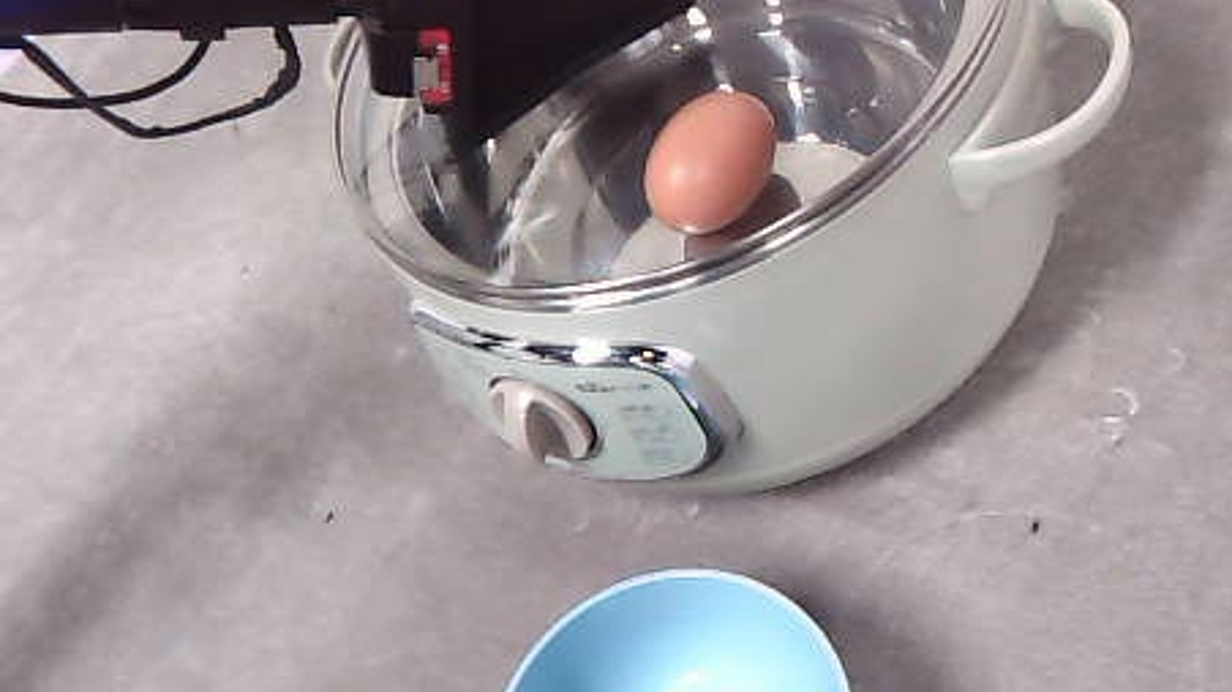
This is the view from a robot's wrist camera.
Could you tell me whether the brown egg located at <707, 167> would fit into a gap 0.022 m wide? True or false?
false
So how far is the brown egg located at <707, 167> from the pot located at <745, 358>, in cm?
I get 10.4 cm.
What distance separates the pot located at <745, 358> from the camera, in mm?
Maybe 379 mm.
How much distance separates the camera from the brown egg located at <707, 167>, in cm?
The depth is 44.7 cm.
